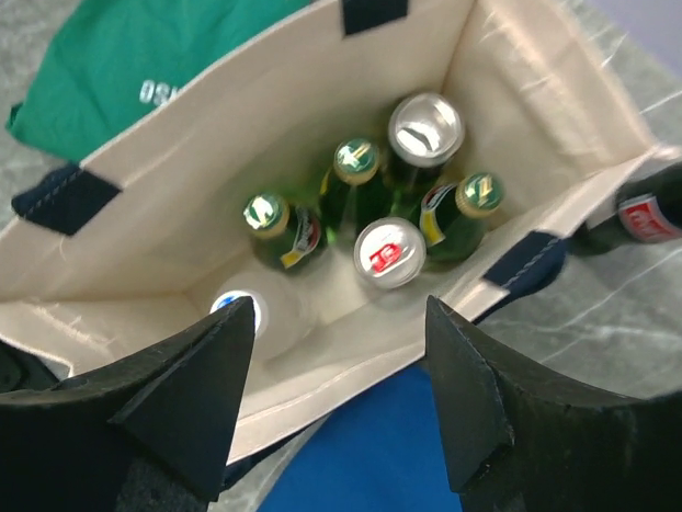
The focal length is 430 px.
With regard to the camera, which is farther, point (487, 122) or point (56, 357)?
point (487, 122)

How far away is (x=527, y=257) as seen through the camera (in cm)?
19.7

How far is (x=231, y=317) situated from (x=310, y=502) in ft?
1.166

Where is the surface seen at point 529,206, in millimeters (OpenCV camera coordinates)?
(141, -37, 317)

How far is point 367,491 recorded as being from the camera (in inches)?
15.94

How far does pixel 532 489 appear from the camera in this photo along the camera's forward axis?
6.2 cm

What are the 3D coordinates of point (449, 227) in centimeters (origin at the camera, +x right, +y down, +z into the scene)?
(8.3, -2.2, 32.8)

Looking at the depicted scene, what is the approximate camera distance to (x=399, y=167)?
34.1 centimetres

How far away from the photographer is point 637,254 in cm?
44.9

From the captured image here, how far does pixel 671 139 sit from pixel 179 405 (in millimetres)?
568

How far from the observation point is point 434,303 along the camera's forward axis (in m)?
0.134

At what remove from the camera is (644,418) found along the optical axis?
1.52 inches

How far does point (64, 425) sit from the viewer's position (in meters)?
0.054

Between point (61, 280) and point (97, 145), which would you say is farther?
point (97, 145)

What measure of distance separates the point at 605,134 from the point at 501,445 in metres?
0.204

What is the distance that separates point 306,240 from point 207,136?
0.120 m

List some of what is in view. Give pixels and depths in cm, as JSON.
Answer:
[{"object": "dark bottle", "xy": [641, 218], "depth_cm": 32.2}]

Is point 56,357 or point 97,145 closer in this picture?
point 56,357
